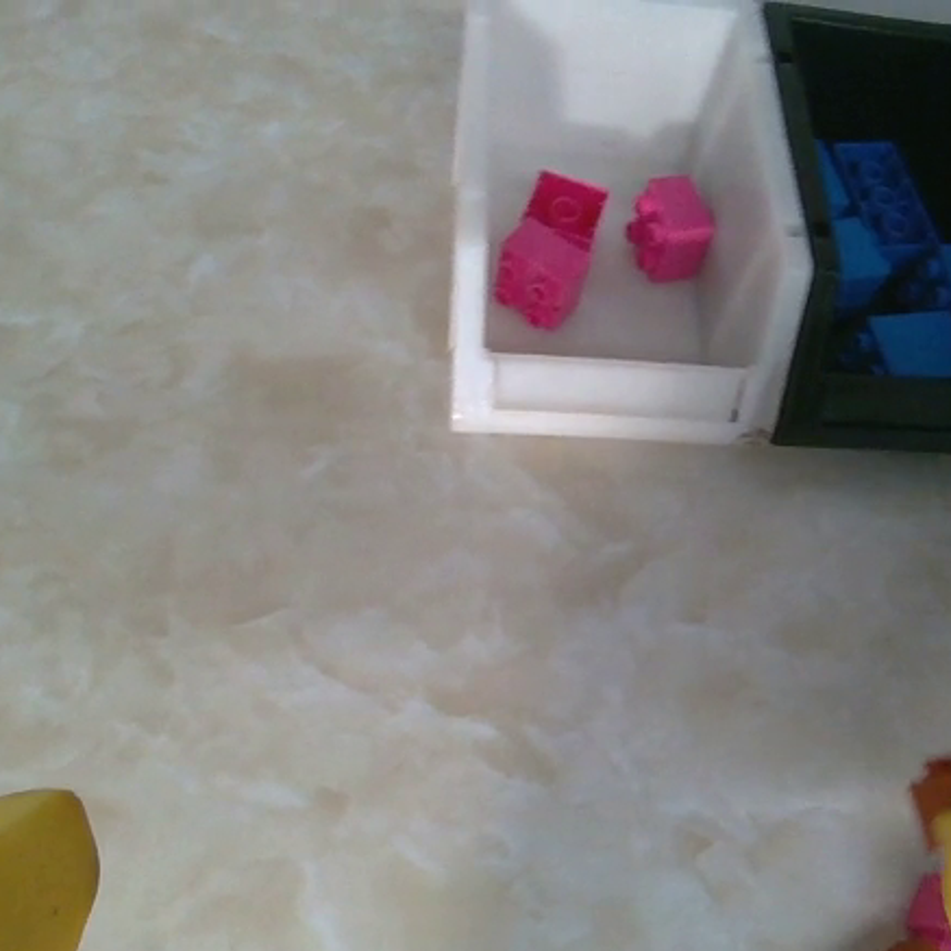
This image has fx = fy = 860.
Suppose a fan blew on the pink toy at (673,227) from the side that faces away from the centre of the picture. Which way would it get pushed, right or left?
Answer: left
If the arm jogs its gripper a bit to the right in the camera image, does that move it away from or toward the pink toy?
Answer: toward
